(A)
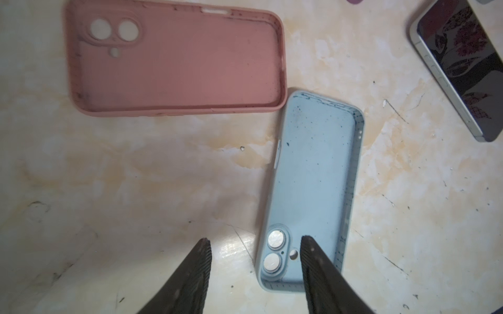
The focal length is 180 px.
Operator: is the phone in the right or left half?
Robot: right
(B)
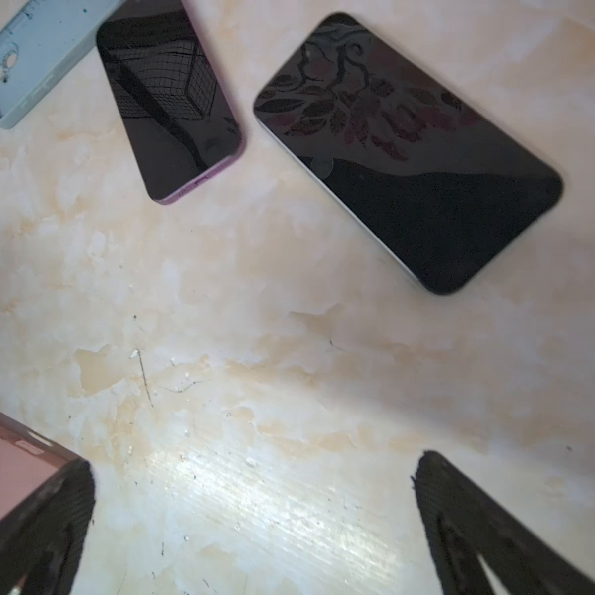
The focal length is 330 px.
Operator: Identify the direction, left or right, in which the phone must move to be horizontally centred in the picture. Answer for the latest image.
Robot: left
